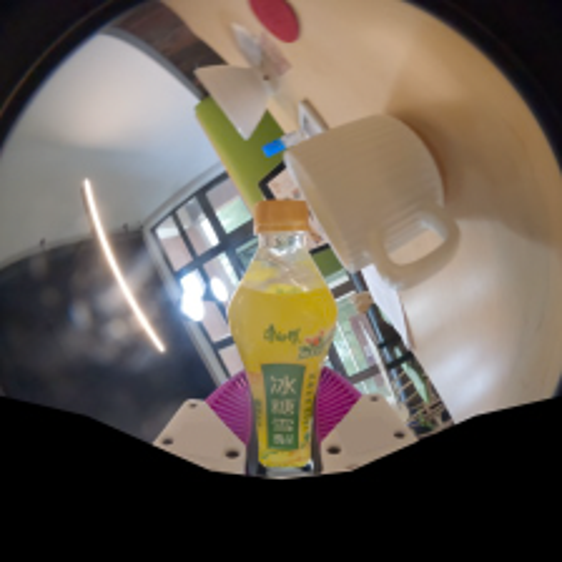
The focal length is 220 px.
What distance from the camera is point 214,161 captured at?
100.16 inches

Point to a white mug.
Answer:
[372, 196]

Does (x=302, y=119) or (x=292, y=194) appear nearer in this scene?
(x=302, y=119)

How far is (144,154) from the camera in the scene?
1467mm

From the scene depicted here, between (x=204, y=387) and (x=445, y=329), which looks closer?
(x=445, y=329)

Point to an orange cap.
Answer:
[284,219]

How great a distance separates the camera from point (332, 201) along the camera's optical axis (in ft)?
0.291

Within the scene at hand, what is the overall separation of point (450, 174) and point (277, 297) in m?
0.111

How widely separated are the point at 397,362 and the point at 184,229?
11.066 feet

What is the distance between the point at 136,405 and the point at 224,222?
2827 millimetres

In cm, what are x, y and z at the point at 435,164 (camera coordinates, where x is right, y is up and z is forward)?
(7.9, 5.9, 7.9)

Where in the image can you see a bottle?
(284, 339)

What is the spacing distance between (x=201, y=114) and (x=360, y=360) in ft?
11.403

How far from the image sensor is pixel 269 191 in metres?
0.555

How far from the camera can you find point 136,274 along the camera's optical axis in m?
2.704

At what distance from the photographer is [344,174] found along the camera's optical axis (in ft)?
0.283

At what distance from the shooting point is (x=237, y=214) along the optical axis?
9.951ft

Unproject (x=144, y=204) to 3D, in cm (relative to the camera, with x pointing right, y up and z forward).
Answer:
(-186.0, 101.4, 239.2)

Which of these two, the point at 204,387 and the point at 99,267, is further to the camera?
the point at 204,387

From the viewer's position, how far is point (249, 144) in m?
1.001
